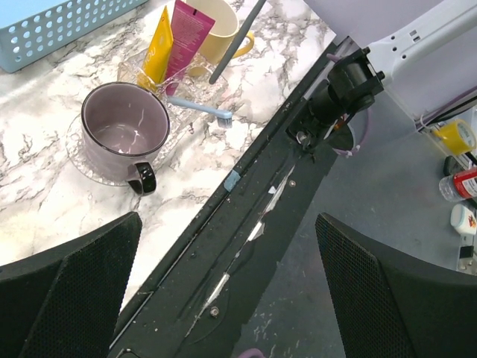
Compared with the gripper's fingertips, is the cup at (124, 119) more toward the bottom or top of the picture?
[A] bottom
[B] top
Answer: B
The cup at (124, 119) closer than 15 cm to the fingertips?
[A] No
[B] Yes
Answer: A
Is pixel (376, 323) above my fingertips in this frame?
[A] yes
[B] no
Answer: B
